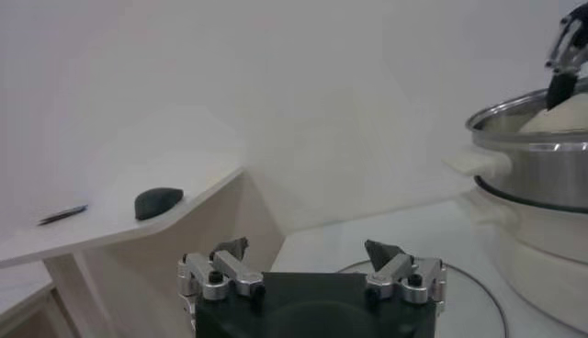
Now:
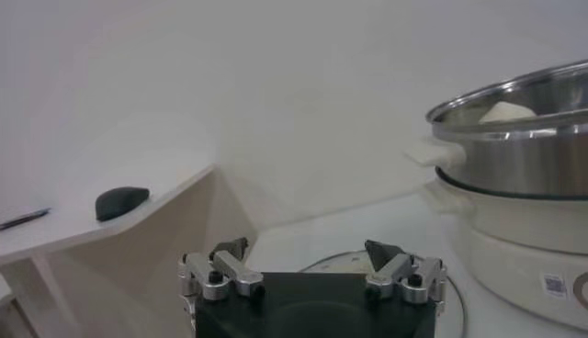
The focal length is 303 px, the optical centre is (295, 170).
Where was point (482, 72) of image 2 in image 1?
[522, 76]
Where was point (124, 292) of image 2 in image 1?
[153, 288]
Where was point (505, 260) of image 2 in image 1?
[552, 275]
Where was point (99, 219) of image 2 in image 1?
[138, 217]
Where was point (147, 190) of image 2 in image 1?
[181, 191]
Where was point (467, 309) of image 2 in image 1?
[507, 324]
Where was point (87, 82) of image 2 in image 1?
[125, 85]
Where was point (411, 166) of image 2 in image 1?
[442, 173]
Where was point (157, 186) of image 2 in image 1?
[190, 187]
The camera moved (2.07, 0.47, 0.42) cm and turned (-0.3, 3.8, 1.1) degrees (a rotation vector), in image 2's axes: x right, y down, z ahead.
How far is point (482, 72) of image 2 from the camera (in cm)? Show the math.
Same point in image 1: (522, 76)
Lens distortion: small
Corrected for the turn = (522, 76) rotated by (0.3, -3.8, -1.1) degrees = (491, 75)
Disparity in x = 491 − 482 = 9 px, too small to triangulate
Depth ≈ 61.2 cm
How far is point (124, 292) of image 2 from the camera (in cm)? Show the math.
Same point in image 1: (153, 288)
Lens distortion: small
Corrected for the turn = (153, 288) rotated by (0.3, -3.8, -1.1) degrees = (130, 293)
Disparity in x = 130 − 124 = 6 px, too small to triangulate
Depth ≈ 93.4 cm
